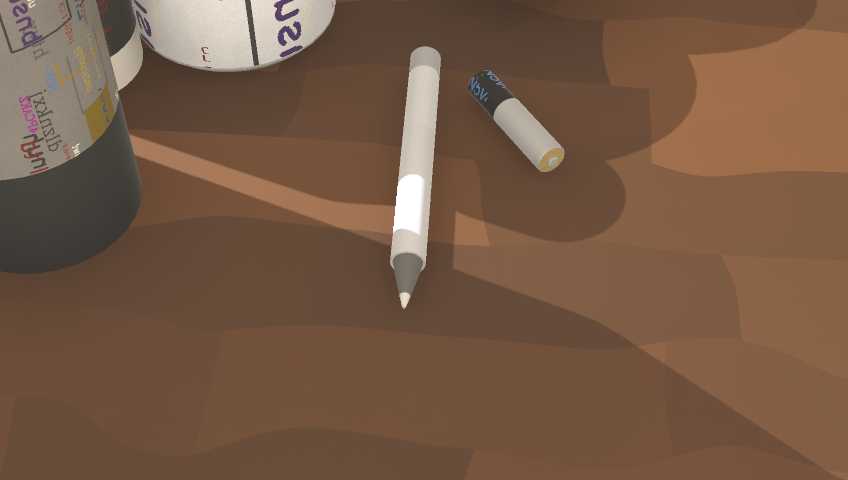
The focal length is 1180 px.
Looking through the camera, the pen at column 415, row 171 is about 371 millimeters away.
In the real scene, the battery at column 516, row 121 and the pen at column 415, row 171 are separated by 41 millimeters, point to point.
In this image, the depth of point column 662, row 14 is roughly 441 millimeters.
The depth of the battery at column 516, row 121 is 387 millimeters.
